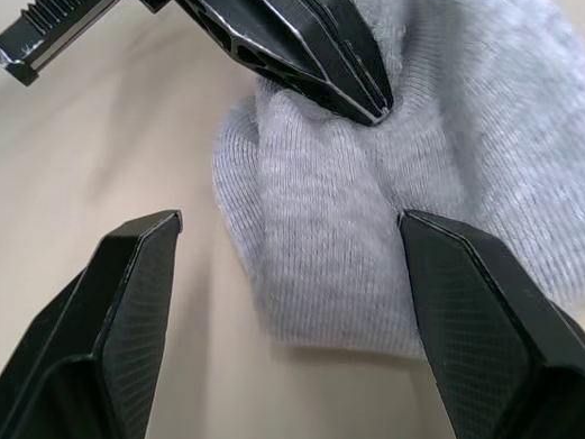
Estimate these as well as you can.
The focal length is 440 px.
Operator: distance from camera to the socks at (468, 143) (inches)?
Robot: 4.0 inches
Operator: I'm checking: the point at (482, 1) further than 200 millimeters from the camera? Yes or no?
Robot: no
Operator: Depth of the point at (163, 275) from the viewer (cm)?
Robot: 8.7 centimeters
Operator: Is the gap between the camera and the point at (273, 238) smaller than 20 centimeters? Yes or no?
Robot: yes
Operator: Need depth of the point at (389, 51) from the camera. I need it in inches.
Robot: 4.7 inches
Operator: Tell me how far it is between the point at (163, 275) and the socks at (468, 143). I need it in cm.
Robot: 7.3 centimeters
